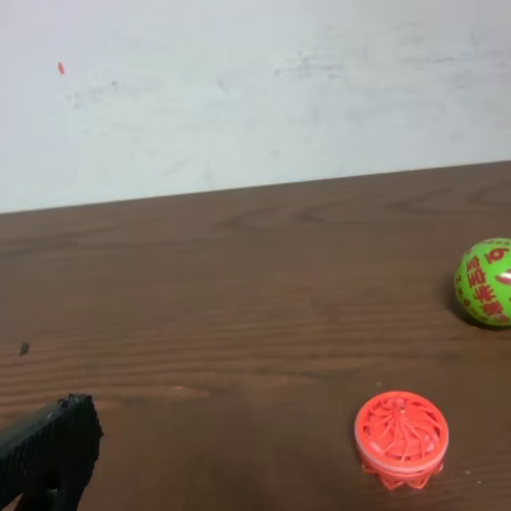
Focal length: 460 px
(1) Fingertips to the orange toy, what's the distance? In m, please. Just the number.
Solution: 0.183
